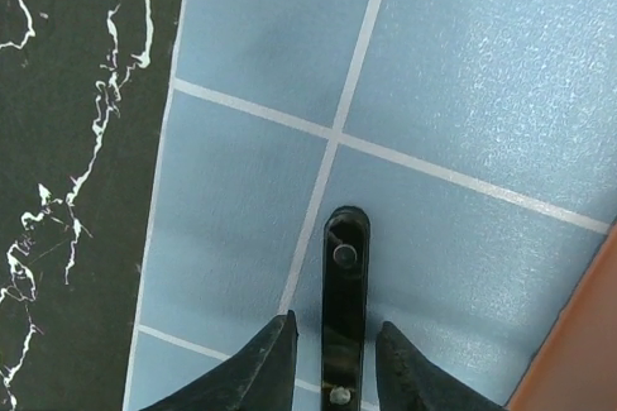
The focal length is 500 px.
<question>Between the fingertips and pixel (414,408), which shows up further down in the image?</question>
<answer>Pixel (414,408) is further down in the image.</answer>
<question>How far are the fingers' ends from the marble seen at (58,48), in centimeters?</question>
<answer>I'd put it at 11.0 cm.</answer>
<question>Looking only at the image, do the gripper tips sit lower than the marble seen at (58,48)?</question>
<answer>Yes.</answer>
